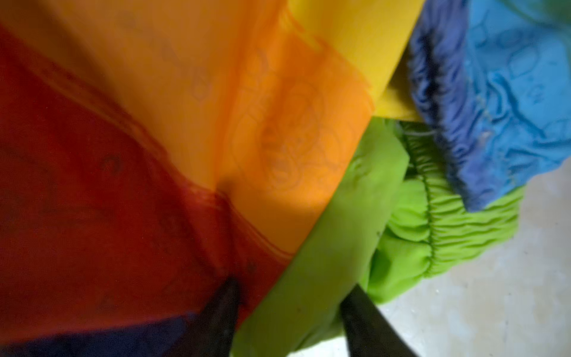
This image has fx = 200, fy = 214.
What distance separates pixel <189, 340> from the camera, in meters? 0.060 meters.
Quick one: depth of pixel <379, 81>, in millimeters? 61 millimeters.
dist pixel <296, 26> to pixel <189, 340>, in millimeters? 96 millimeters.
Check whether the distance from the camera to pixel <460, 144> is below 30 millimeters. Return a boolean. False
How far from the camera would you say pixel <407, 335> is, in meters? 0.156 meters.
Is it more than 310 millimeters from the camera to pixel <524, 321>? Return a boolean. False
